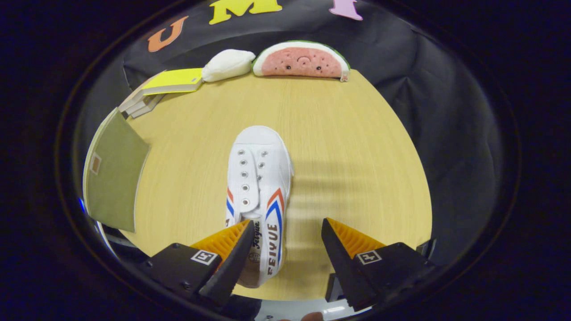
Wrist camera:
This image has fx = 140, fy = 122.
1. Depth check: which is nearer the camera, the surface at [399, 196] or the surface at [323, 133]?
a) the surface at [399, 196]
b) the surface at [323, 133]
a)
2. Depth check: which is nearer the camera, the surface at [380, 180] or the surface at [342, 151]?
a) the surface at [380, 180]
b) the surface at [342, 151]
a)
3. How far off is the surface at [301, 164] from whoever took this picture?
a) 21.3 centimetres
b) 82.3 centimetres
c) 52.5 centimetres
d) 33.5 centimetres
a)
4. Say how far the surface at [323, 133] is from the surface at [194, 172].
a) 39.0 centimetres
b) 24.3 centimetres
b)
5. what depth is the surface at [194, 172] at
a) 5.9 centimetres
b) 40.2 centimetres
c) 11.1 centimetres
d) 21.1 centimetres
d)
